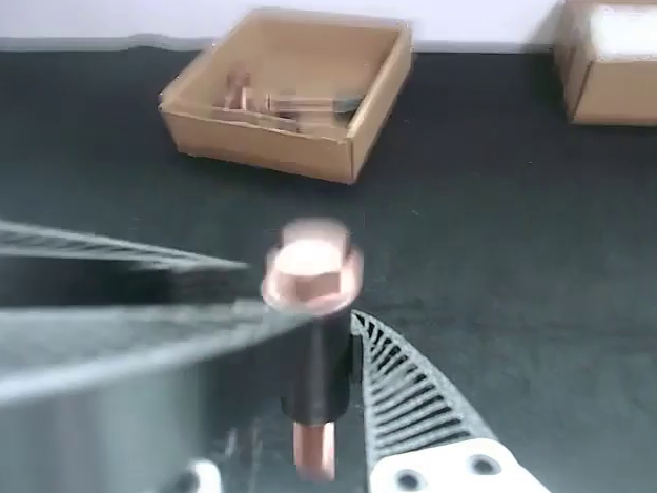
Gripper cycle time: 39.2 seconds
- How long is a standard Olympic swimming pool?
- A standard Olympic swimming pool is 50 metres long.
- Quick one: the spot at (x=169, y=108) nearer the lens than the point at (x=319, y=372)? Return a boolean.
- false
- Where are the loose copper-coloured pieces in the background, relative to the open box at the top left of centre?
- They are inside the open cardboard box.
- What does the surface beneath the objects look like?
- It is a dark, nearly black flat surface.
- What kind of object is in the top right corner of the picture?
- It is a brown cardboard box with something white in it.
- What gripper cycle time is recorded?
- The recorded gripper cycle time is 39.2 seconds.
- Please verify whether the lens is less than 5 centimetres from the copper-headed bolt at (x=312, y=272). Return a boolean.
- false
